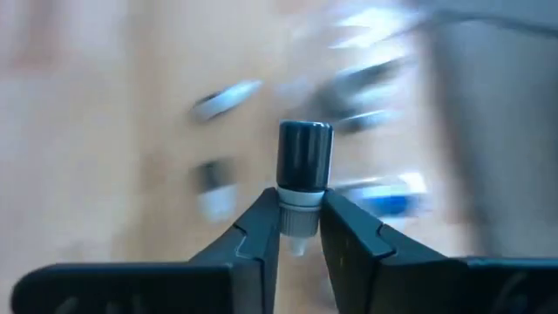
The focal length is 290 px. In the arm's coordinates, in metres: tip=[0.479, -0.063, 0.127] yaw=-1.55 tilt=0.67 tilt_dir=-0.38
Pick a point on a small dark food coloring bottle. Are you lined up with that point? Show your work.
Small dark food coloring bottle: pixel (304, 161)
Spot straight below the gripper: (242, 217)
Offset right in the image ≈ -0.008 m (measured in the arm's xy plane; from this camera angle, the point appears right of the landing spot)
Offset up in the image ≈ 0.012 m
Image right, in the arm's axes = (cos(yaw), sin(yaw)) = (cos(-1.55), sin(-1.55)) = (0.021, -1.000)
Image up, in the arm's axes = (-sin(yaw), cos(yaw)) = (1.000, 0.021)
Move = offset right × image right + offset up × image up = -0.008 × (0.021, -1.000) + 0.012 × (1.000, 0.021) = (0.012, 0.008) m
Target = tip + move = (0.479, -0.063) + (0.012, 0.008) = (0.491, -0.055) m
Length of the move = √(0.012² + 0.008²) = 0.014 m
Lined up (within 0.02 m)? 0.014 < 0.02, so yes
